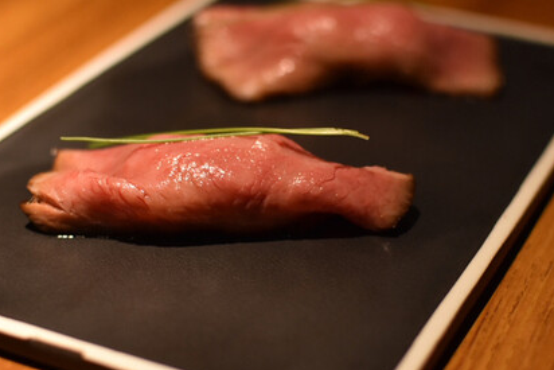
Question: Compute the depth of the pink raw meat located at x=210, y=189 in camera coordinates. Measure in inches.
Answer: 11.9 inches

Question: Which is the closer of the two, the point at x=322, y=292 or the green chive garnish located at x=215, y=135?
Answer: the point at x=322, y=292

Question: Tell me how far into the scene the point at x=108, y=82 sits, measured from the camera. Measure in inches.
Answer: 14.5 inches

